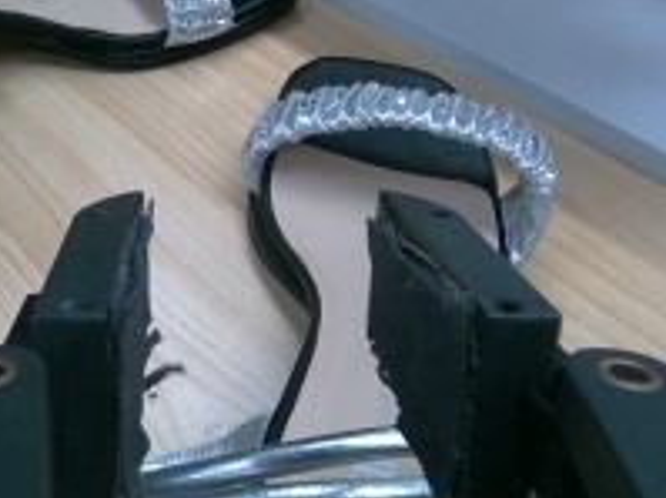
Q: The surface at (490, 279) is how far from the camera? Tell me briefly.
A: 3.3 inches or so.
Q: The surface at (209, 78) is how far from the camera? Tell me briefly.
A: 12.2 inches or so.
Q: The surface at (403, 386) is how far from the camera? Tell me briefly.
A: 3.8 inches or so.
Q: The surface at (430, 61) is how far from the camera? Tell me briefly.
A: 13.0 inches or so.
Q: The surface at (92, 118) is how far from the camera? Tell me briefly.
A: 11.3 inches or so.
